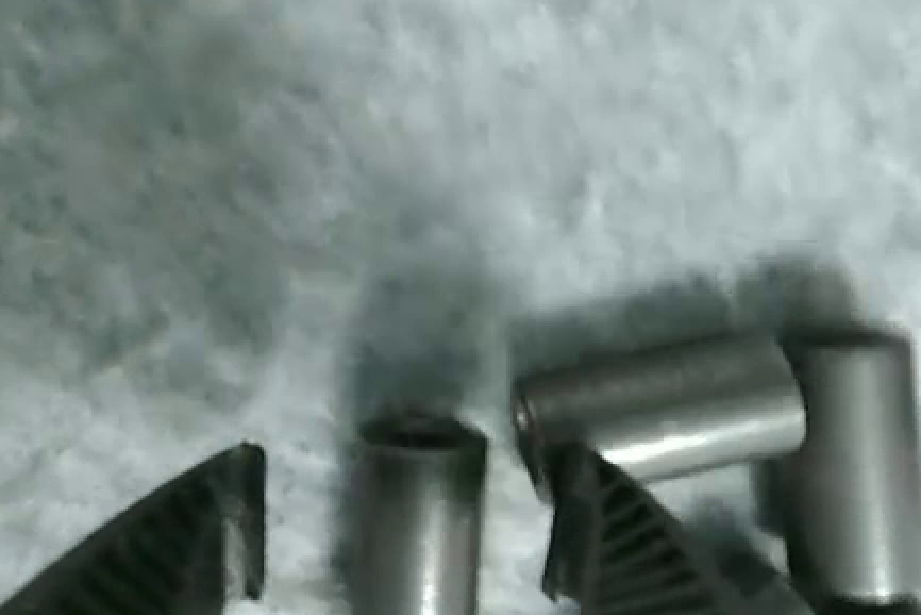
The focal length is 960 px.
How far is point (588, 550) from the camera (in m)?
0.10
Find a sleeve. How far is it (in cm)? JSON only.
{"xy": [413, 560], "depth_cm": 10.8}
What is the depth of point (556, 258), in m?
0.12
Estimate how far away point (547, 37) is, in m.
0.11
